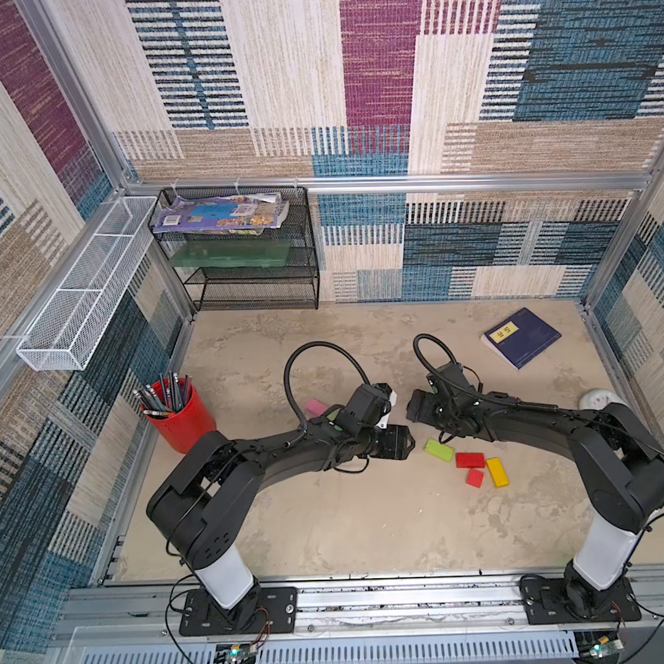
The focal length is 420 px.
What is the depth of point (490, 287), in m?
1.246
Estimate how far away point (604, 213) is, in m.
1.057
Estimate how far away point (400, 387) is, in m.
1.051
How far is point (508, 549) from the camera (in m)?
0.819
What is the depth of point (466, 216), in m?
1.069
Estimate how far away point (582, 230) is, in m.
1.091
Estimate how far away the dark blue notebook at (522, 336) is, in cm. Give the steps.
Endpoints: (506, 318), (537, 355)
True size ≈ 13.2 cm
Apparent size = √((537 - 506)² + (355 - 318)²) = 48 px
Distance from the camera = focal length × true size / apparent size = 420 × 13.2 / 48 = 115.5 cm
